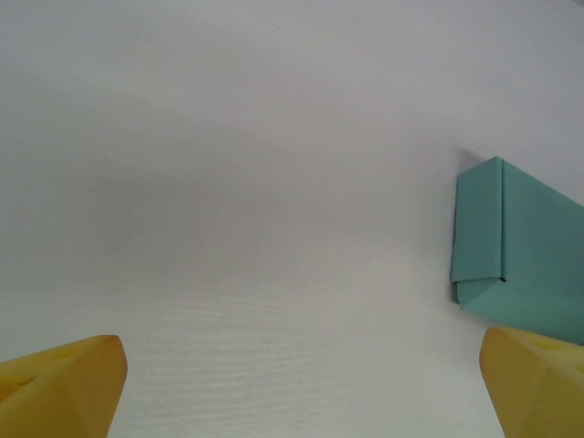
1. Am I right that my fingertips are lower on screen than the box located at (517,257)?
Yes.
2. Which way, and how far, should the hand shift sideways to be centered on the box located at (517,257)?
Approximately 15.7 cm right.
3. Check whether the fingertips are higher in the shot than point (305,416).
Yes.
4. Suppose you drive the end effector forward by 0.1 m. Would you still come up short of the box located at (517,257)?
Yes
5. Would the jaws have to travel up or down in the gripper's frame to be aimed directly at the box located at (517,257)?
The gripper should go down.
